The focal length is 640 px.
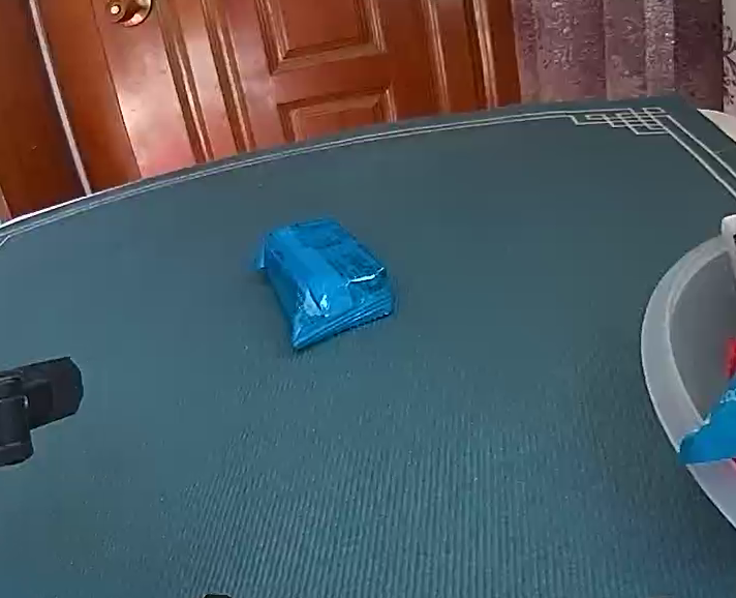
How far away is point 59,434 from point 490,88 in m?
0.91

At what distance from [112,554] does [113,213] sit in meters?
0.40

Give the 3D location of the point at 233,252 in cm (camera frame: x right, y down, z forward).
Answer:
(-8.5, -3.1, 39.7)

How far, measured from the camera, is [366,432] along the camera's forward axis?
23.0 cm

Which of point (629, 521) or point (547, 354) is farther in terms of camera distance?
point (547, 354)

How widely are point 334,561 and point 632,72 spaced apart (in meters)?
0.53

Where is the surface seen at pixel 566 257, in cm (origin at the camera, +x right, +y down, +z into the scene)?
(9.9, -2.3, 30.9)

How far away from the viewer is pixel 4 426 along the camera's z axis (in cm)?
12.5

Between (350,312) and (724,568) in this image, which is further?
(350,312)

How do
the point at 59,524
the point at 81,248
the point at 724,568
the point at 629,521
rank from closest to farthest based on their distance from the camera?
the point at 724,568 → the point at 629,521 → the point at 59,524 → the point at 81,248

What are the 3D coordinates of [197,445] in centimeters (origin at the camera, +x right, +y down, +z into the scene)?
(-6.9, 5.6, 24.6)

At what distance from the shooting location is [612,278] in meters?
0.28

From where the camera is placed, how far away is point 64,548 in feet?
0.69

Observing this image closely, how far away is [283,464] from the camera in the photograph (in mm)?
225

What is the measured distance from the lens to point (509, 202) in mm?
376

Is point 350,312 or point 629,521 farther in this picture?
point 350,312

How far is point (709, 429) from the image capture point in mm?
137

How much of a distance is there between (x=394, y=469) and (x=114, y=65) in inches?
41.95

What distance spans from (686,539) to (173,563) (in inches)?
6.54

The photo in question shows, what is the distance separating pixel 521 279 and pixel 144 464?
0.624ft

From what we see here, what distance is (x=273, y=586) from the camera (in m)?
0.18

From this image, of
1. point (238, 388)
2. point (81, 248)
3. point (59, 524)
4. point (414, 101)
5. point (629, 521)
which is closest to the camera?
point (629, 521)

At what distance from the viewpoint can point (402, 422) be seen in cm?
23.1
